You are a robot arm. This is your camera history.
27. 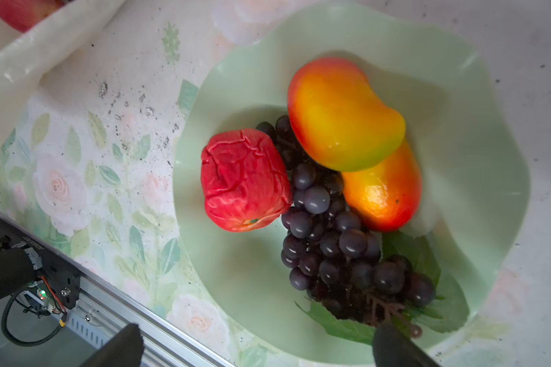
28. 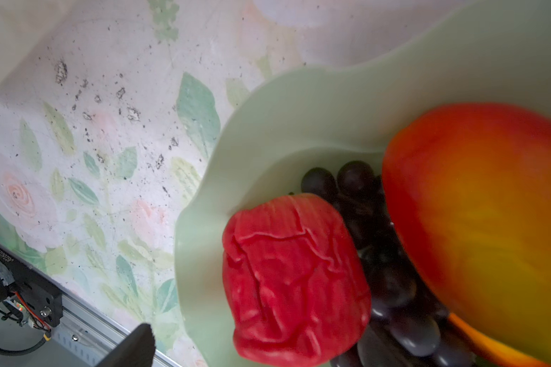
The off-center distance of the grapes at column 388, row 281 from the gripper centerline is 2.3 inches right.
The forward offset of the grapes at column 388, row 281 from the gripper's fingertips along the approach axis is 0.6 inches.
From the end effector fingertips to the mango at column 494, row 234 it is 3.3 inches.
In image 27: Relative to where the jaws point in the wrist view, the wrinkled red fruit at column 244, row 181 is 1.2 inches up.
